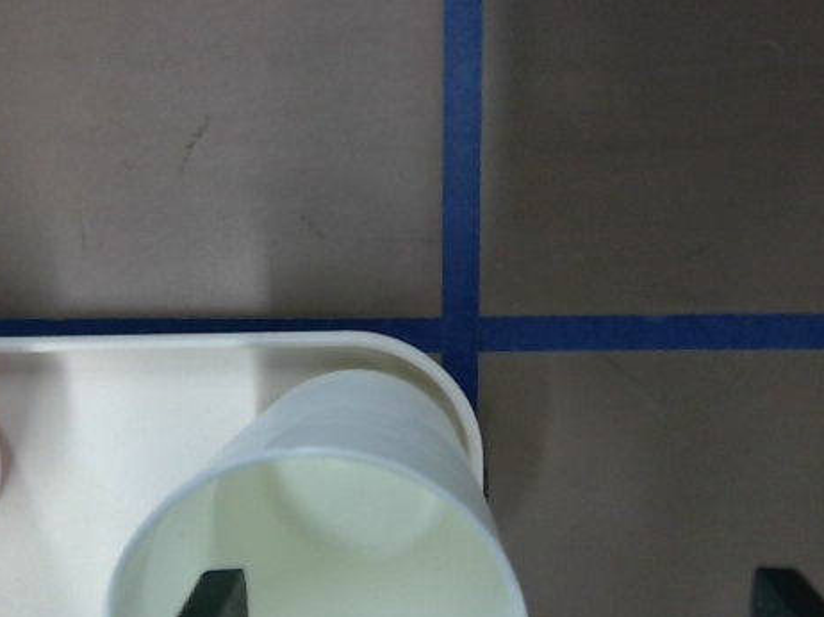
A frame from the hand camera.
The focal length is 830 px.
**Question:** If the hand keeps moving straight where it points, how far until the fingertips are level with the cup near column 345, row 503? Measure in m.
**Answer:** Depth-wise, along the approach, the cup near column 345, row 503 lies in front of the fingers by 0.070 m.

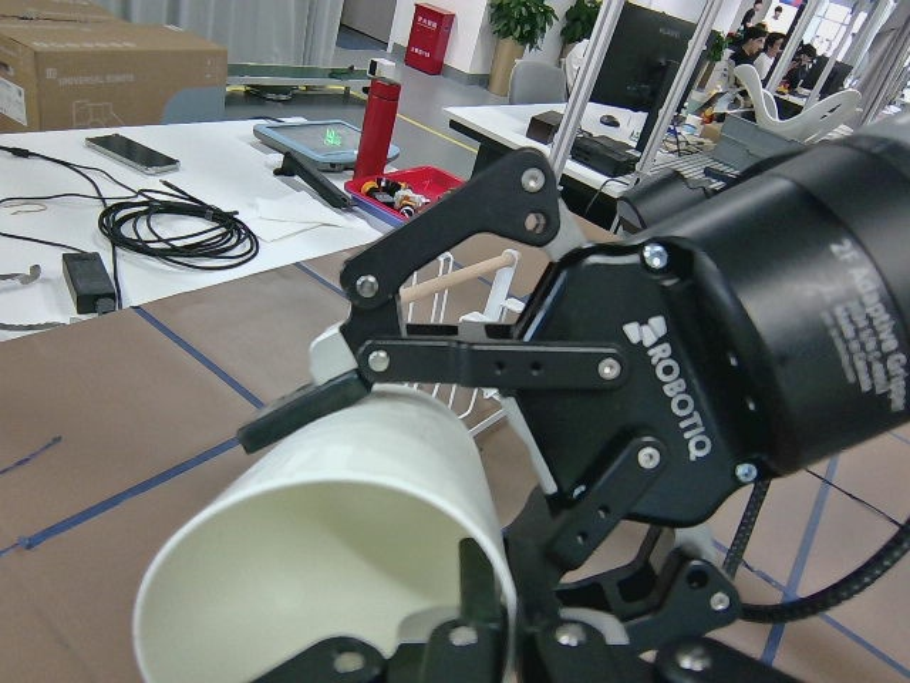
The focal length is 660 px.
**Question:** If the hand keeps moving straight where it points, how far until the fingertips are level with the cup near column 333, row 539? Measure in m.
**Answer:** Depth-wise, along the approach, the cup near column 333, row 539 lies in front of the fingers by 0.043 m.

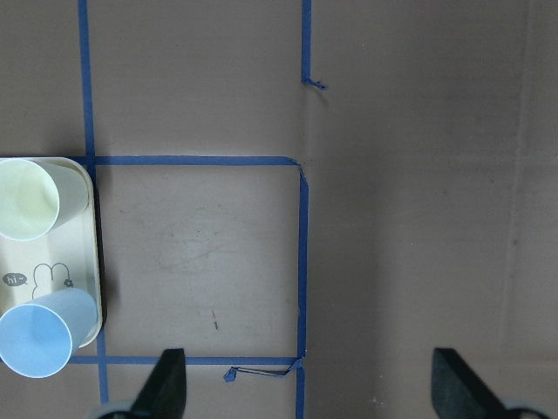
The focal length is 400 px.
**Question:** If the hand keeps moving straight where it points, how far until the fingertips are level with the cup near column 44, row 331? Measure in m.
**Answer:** Depth-wise, along the approach, the cup near column 44, row 331 lies in front of the fingers by 0.278 m.

